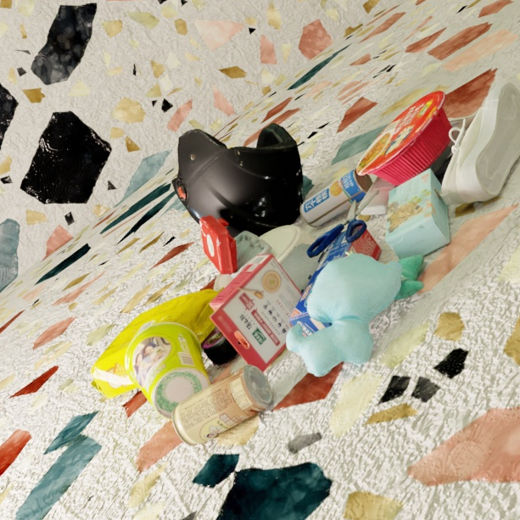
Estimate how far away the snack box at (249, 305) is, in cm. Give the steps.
Endpoints: (229, 281), (284, 349)
Physical span ≈ 12.0 cm
Span in the image = √((284 − 229)² + (349 − 281)²) = 87 px
Focal length ≈ 780 px
Distance from the camera = focal length × physical span ÷ span in the image = 780 × 12.0 ÷ 87 = 107.6 cm
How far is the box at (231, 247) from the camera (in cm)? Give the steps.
Endpoints: (203, 216), (236, 272)
Physical span ≈ 11.0 cm
Span in the image = √((236 − 203)² + (272 − 216)²) = 65 px
Distance from the camera = focal length × physical span ÷ span in the image = 780 × 11.0 ÷ 65 = 132.0 cm
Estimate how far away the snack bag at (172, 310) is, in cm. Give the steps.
Endpoints: (92, 381), (216, 293)
Physical span ≈ 24.9 cm
Span in the image = √((216 − 92)² + (381 − 293)²) = 152 px
Distance from the camera = focal length × physical span ÷ span in the image = 780 × 24.9 ÷ 152 = 127.8 cm
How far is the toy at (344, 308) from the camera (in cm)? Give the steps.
Endpoints: (370, 257), (315, 376)
Physical span ≈ 15.9 cm
Span in the image = √((370 − 315)² + (376 − 257)²) = 131 px
Distance from the camera = focal length × physical span ÷ span in the image = 780 × 15.9 ÷ 131 = 94.7 cm
